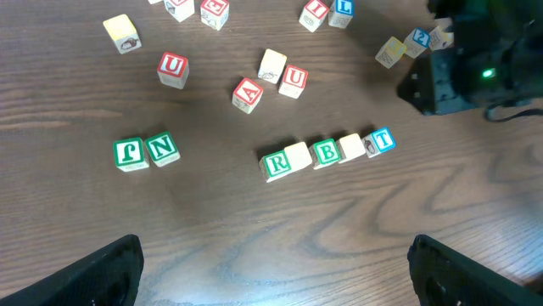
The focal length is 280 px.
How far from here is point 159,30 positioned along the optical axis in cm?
38.5

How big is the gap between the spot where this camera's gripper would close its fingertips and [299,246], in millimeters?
272

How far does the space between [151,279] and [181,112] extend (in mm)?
203

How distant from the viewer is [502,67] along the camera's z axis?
0.767 ft

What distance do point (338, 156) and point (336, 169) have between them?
34 mm

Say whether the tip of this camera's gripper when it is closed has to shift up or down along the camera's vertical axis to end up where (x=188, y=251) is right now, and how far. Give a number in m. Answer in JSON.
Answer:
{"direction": "down", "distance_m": 0.081}

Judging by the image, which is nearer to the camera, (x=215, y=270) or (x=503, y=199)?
(x=215, y=270)

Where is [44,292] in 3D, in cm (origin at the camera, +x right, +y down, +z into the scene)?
(-5.0, 3.1, 6.0)

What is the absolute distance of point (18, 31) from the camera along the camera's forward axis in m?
0.345

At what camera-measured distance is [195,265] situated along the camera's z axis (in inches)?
12.62

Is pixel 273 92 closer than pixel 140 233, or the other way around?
pixel 140 233

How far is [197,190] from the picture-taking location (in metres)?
0.342

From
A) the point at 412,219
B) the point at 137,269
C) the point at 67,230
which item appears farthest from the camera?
the point at 412,219

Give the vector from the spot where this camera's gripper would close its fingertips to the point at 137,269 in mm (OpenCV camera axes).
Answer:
(-46, 6, -1)

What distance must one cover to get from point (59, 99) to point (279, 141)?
0.279m

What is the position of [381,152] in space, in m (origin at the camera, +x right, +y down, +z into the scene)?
(0.148, -0.001, 0.379)

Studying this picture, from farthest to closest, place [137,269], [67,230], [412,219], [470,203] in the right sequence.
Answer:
[470,203]
[412,219]
[67,230]
[137,269]

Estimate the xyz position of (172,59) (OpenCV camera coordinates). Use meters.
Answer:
(-0.127, -0.117, 0.345)

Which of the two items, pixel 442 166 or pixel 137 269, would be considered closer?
pixel 137 269

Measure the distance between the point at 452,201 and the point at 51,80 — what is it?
577 mm

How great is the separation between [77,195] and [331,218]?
0.310 meters

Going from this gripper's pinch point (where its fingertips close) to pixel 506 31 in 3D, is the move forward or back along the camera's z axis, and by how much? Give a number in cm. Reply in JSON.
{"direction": "forward", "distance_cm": 11.1}

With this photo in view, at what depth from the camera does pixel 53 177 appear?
1.026 feet

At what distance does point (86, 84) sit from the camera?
346 mm

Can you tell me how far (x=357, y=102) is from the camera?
425mm

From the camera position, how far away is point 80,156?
32.4 cm
